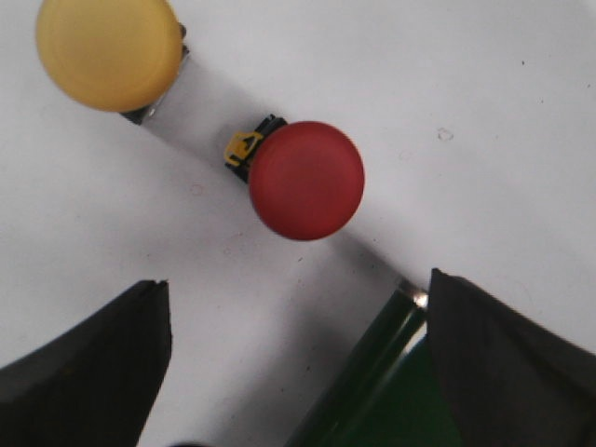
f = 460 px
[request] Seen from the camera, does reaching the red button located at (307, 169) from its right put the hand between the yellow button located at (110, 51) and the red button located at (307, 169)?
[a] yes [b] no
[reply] b
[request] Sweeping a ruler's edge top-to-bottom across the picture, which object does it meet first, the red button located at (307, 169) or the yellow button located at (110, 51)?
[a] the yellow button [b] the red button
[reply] a
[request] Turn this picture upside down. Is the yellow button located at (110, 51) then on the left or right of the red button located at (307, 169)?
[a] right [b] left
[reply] a
